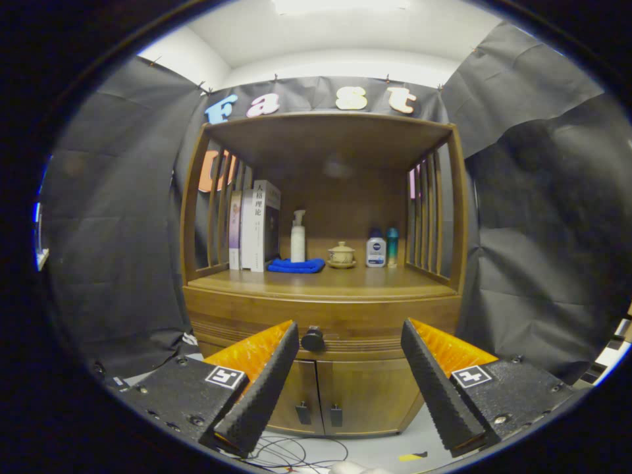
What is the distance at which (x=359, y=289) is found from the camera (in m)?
0.390

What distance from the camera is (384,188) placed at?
66.9cm

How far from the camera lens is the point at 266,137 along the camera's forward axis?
44.8cm

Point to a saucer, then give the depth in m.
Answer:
(341, 253), 0.609 m

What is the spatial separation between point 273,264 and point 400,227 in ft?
1.400

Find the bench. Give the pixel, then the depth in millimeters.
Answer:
(347, 279), 474 millimeters

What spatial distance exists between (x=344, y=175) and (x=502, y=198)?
0.739 metres

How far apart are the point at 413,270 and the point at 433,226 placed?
0.174 m

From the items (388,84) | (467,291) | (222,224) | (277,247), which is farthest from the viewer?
(388,84)

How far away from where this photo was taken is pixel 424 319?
31.1cm

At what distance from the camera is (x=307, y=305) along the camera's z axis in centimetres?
33.5

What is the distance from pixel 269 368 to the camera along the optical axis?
0.273 feet

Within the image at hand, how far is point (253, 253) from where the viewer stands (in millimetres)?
546

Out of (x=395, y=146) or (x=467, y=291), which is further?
(x=467, y=291)

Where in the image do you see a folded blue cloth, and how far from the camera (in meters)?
(297,265), 0.550 meters

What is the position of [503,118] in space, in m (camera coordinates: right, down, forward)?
(0.691, -0.558, 0.432)

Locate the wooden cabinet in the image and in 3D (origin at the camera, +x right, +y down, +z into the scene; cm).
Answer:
[328, 388], at (0.6, 36.1, 33.0)

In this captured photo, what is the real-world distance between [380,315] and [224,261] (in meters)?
0.433

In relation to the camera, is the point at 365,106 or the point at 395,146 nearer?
the point at 395,146

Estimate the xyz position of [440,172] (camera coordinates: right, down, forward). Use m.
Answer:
(0.277, -0.173, 0.402)

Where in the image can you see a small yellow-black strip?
(413, 456)

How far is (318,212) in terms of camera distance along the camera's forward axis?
69.6 cm
